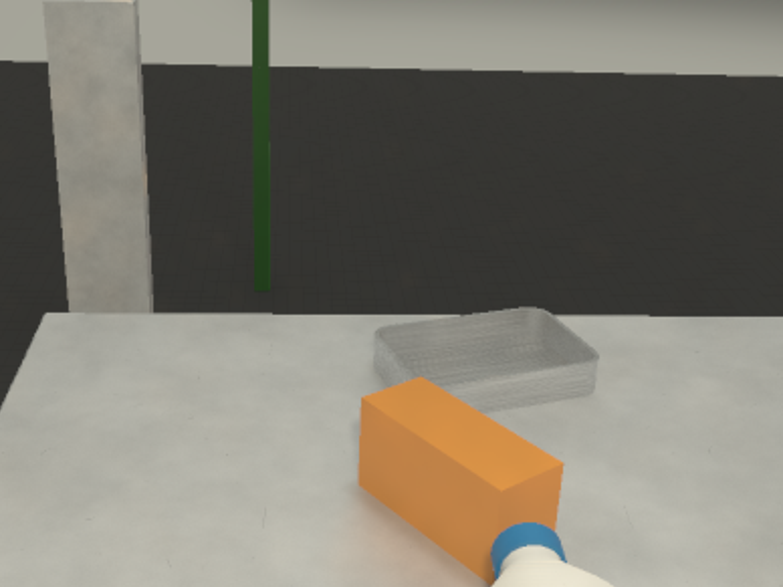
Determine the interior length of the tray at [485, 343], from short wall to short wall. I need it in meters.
0.11

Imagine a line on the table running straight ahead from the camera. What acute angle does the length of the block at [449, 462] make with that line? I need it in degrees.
40

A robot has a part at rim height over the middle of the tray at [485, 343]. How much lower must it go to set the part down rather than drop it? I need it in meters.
0.02

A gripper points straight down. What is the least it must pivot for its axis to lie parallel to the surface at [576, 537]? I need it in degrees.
90

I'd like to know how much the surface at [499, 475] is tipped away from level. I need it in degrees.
1

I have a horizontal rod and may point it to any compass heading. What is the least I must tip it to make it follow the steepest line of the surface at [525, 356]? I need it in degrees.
0

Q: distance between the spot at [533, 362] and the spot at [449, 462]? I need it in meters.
0.20

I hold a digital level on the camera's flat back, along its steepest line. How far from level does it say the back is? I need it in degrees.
66

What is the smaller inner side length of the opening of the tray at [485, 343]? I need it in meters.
0.08

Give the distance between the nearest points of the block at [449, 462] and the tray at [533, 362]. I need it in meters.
0.04

